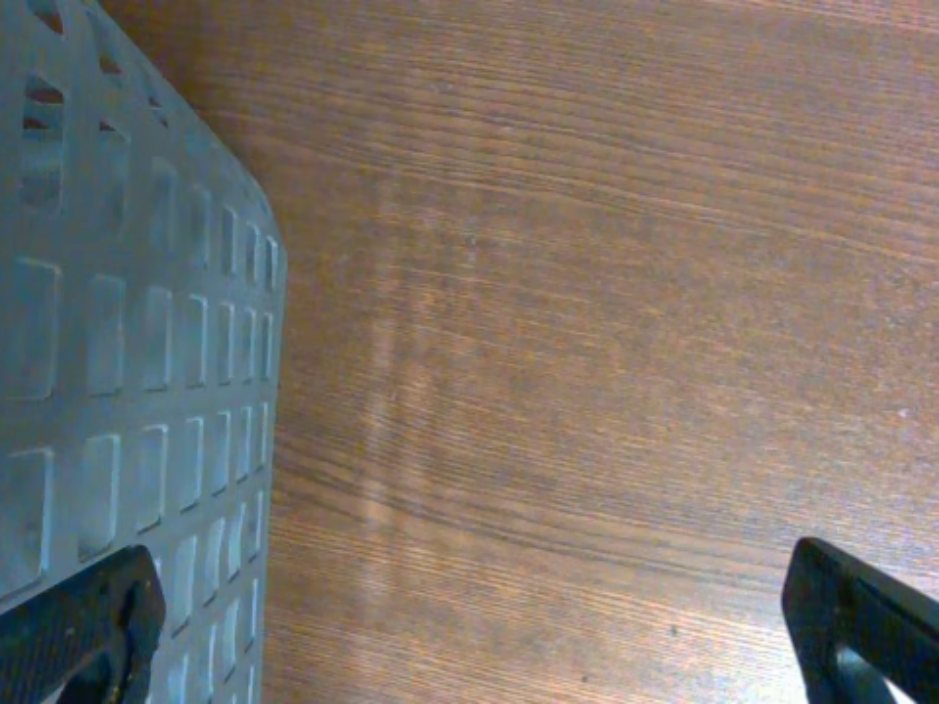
### Right or left: which way to slide the gripper toward the perforated grey bin located at (28, 333)?
Pretty sure it's left.

### State the up/down offset of the perforated grey bin located at (28, 333) from the gripper's pointing line in the end effector's frame.
You need 2.5 cm up.

### Suppose you drive the end effector forward by 5 cm. Would you still come up short of the perforated grey bin located at (28, 333)?
no

